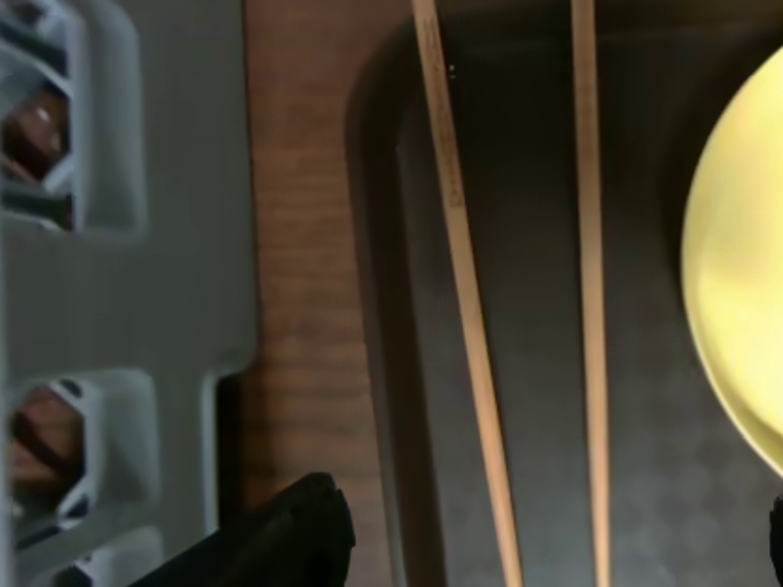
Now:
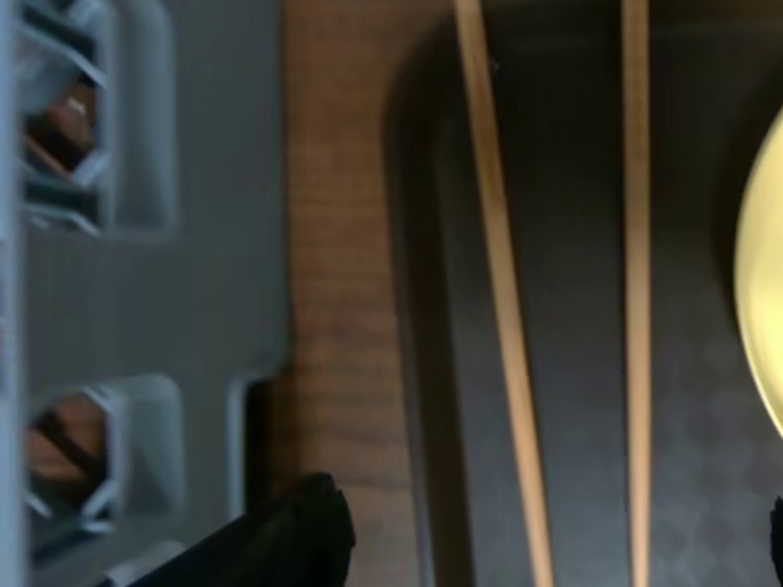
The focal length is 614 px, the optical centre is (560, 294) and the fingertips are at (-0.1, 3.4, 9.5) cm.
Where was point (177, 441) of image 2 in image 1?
[152, 432]
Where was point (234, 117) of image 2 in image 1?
[200, 123]
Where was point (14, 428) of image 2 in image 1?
out of view
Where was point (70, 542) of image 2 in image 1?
[45, 535]
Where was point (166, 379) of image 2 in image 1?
[141, 372]
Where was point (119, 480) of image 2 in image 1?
[95, 474]
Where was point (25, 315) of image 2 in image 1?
[5, 308]
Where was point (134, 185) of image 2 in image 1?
[104, 188]
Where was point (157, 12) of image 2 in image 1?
[123, 23]
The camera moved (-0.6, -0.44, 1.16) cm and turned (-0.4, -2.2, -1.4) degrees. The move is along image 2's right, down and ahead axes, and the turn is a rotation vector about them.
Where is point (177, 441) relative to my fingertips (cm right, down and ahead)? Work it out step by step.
Same point in image 1: (152, 432)
Lens distortion: small
With the camera's turn undone = (152, 432) rotated by (0.4, 2.2, 1.4) degrees = (183, 415)
Shift in y = 415 − 441 = -26 px
Pixels from centre = 415 − 294 = 121 px
Depth = (focal length × move down − pixels from centre × move ahead) ÷ shift = (614 × (-0.44) − 121 × 1.16) ÷ (-26) = (-270.16 − 140.36) ÷ (-26) = -410.52 ÷ (-26) = 15.8 cm
Right of the camera = (x − centre x) × depth ÷ focal length = (177 − 560) × 15.8 ÷ 614 = -9.9 cm
Down from the camera = (y − centre y) × depth ÷ focal length = (441 − 294) × 15.8 ÷ 614 = 3.8 cm
Offset = (right, down, depth) − fingertips = (-9.9, 3.8, 15.8) − (-0.1, 3.4, 9.5) = (-9.8, 0.4, 6.3) cm
Between the fingers? no
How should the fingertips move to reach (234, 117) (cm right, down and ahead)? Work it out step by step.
Same point in image 1: (200, 123)
Lens distortion: small
With the camera's turn undone = (200, 123) rotated by (0.4, 2.2, 1.4) degrees = (235, 114)
Shift in y = 114 − 117 = -3 px, too small to triangulate
Estimated depth ≈ 18.5 cm
Right of the camera = (x − centre x) × depth ÷ focal length = (234 − 560) × 18.5 ÷ 614 = -9.8 cm
Down from the camera = (y − centre y) × depth ÷ focal length = (117 − 294) × 18.5 ÷ 614 = -5.3 cm
Offset = (right, down, depth) − fingertips = (-9.8, -5.3, 18.5) − (-0.1, 3.4, 9.5) = (-9.7, -8.7, 9.0) cm
Between the fingers? no
